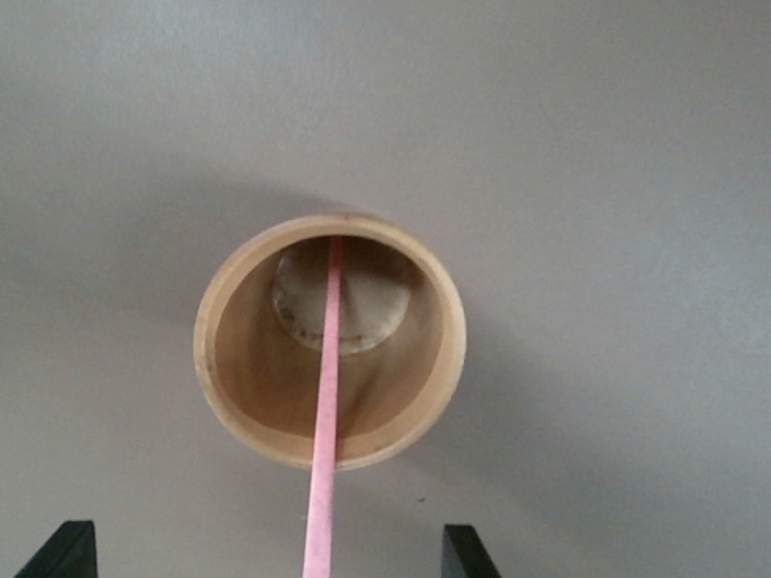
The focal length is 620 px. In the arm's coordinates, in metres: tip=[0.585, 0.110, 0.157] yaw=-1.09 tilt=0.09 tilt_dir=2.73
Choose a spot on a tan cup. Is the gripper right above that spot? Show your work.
Tan cup: at (254, 406)
Where the gripper would land: (312, 380)
Offset right in the picture ≈ -0.013 m
Offset up in the picture ≈ 0.022 m (measured in the arm's xy plane; from this camera angle, the point appears below the landing spot)
Picture right, in the arm's axes = (cos(yaw), sin(yaw)) = (cos(-1.09), sin(-1.09)) = (0.462, -0.887)
Picture up, in the arm's axes = (-sin(yaw), cos(yaw)) = (0.887, 0.462)
Move = offset right × picture right + offset up × picture up = -0.013 × (0.462, -0.887) + 0.022 × (0.887, 0.462) = (0.014, 0.022) m
Goal = tip + move = (0.585, 0.110) + (0.014, 0.022) = (0.599, 0.132) m
Distance to move = √(0.014² + 0.022²) = 0.026 m
Lined up (within 0.02 m)? 0.026 ≥ 0.02, so no
